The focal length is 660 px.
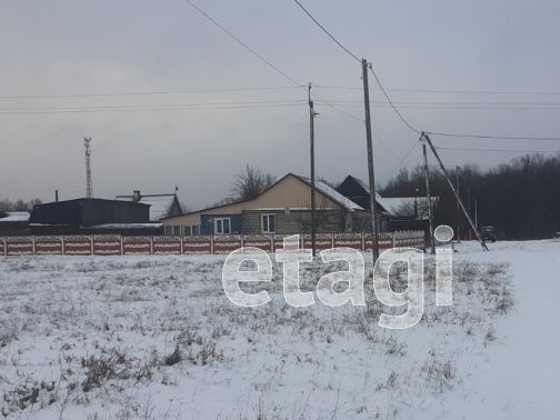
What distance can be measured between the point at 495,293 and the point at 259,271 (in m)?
14.3

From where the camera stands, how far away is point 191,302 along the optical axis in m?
16.3

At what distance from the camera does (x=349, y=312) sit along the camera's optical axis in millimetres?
13759

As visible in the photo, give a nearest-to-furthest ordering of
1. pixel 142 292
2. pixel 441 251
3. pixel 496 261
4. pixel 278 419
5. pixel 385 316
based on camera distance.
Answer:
1. pixel 278 419
2. pixel 385 316
3. pixel 142 292
4. pixel 496 261
5. pixel 441 251

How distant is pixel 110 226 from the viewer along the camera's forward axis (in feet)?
252

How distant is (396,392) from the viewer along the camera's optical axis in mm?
7465

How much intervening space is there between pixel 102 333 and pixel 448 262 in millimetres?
24570

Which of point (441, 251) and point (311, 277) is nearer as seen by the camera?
point (311, 277)

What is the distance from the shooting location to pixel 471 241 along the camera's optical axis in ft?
235

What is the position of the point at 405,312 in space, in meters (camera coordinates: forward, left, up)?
(13.68, -2.66, -2.19)

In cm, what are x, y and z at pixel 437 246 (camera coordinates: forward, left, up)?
(5633, -1374, -315)

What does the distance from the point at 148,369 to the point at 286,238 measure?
41.1 metres

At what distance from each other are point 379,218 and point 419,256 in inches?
1117

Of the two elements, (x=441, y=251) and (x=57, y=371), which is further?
(x=441, y=251)

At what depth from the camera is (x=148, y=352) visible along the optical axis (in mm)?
9533

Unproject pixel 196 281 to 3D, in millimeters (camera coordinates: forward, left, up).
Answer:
(23812, 2970, -2597)

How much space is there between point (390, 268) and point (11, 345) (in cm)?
2079

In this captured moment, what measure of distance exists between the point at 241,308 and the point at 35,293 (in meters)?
7.79

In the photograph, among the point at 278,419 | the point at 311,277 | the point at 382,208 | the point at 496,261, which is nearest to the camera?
the point at 278,419

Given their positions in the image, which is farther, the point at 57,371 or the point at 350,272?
the point at 350,272

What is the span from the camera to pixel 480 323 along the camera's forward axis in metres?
12.4

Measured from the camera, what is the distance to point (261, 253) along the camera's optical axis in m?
45.4

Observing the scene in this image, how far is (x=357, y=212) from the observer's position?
216ft
